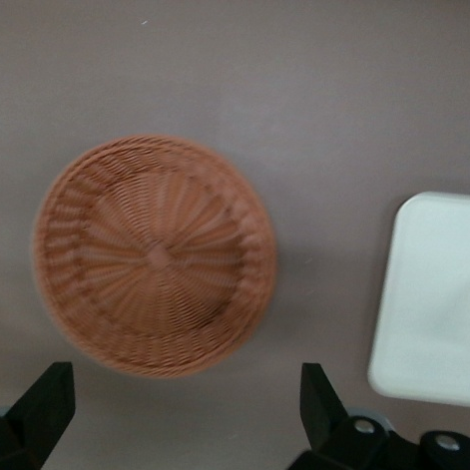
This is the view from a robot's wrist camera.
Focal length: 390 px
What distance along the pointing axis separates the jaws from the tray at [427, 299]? The tray at [427, 299] lies ahead of the gripper tips, along the gripper axis, by 31.9 cm.
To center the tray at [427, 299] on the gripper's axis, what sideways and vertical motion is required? In the tool frame, pointing the fingers straight at the tray at [427, 299] calls for a shift of 28.0 cm to the right and 7.2 cm down.
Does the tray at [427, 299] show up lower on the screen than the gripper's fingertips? No.
